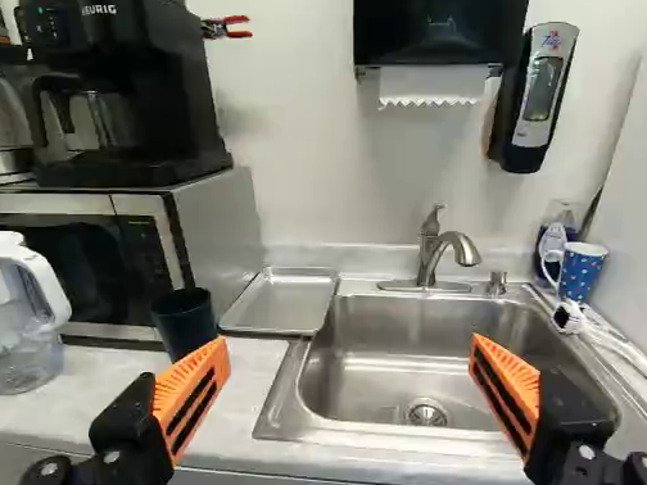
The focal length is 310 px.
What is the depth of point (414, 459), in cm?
42.9
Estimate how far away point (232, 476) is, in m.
0.450
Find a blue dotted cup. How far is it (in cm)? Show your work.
Position in the image: (582, 264)
Edges: (558, 294), (582, 242)
Apparent size = √((582 − 558)² + (294 − 242)²) = 57 px
Physical size ≈ 13.8 cm
Depth = focal length × physical size / apparent size = 310 × 13.8 / 57 = 75.1 cm
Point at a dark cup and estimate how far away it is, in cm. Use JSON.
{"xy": [182, 320], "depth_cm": 46.5}
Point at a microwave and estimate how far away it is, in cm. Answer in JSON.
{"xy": [122, 248], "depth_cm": 53.0}
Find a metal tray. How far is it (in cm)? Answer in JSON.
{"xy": [285, 300], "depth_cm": 80.2}
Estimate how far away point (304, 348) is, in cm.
63.9
